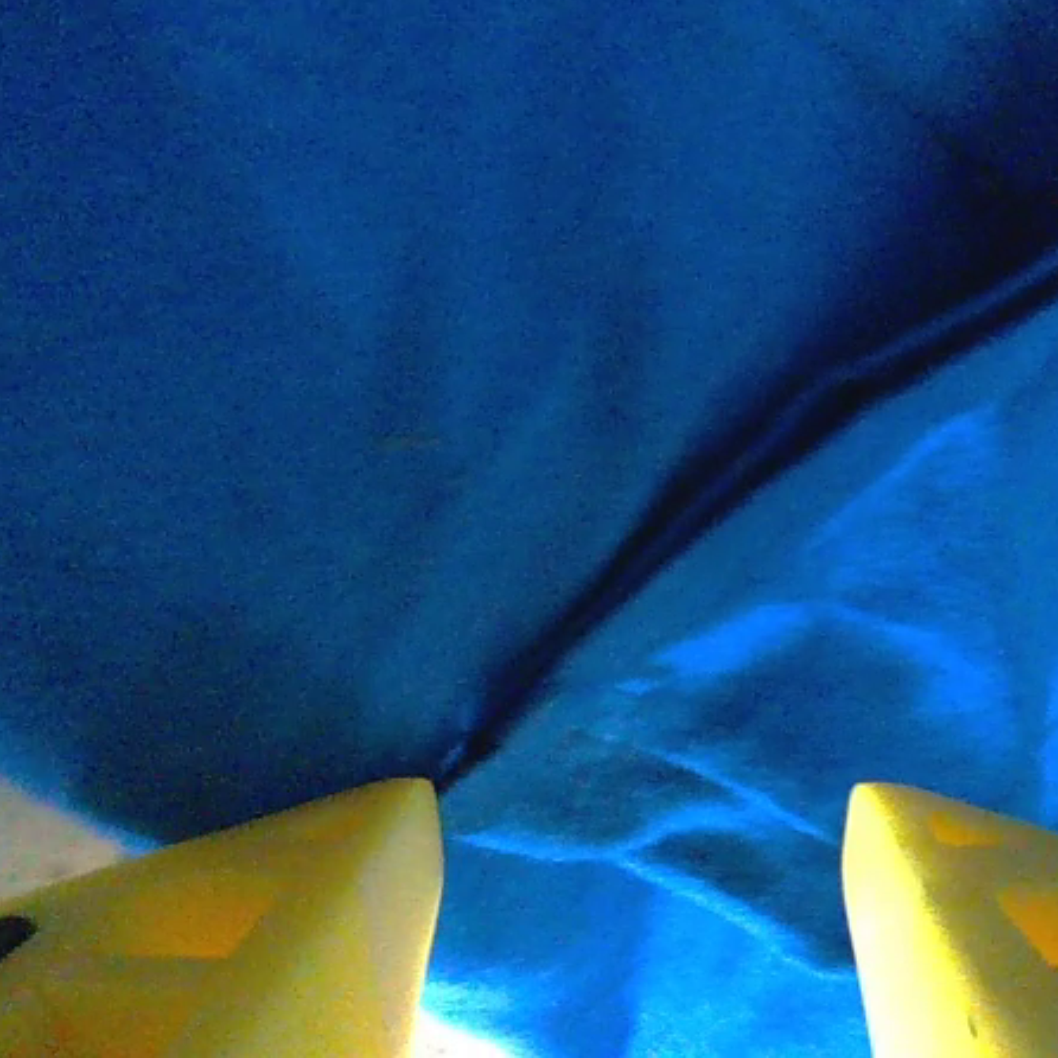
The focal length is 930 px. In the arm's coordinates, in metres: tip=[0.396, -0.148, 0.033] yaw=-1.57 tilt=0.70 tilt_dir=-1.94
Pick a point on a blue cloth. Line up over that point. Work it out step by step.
Blue cloth: at (667, 383)
Where the gripper would land: (551, 719)
Offset right in the picture ≈ 0.018 m
Offset up in the picture ≈ 0.036 m
Picture right, in the arm's axes = (cos(yaw), sin(yaw)) = (cos(-1.57), sin(-1.57)) = (0.001, -1.000)
Picture up, in the arm's axes = (-sin(yaw), cos(yaw)) = (1.000, 0.001)
Move = offset right · picture right + offset up · picture up = 0.018 · (0.001, -1.000) + 0.036 · (1.000, 0.001) = (0.036, -0.018) m
New position = tip + move = (0.396, -0.148) + (0.036, -0.018) = (0.432, -0.166) m
Length of the move = √(0.036² + (-0.018)²) = 0.040 m
Lined up before moving (within 0.02 m)? 0.040 ≥ 0.02, so no
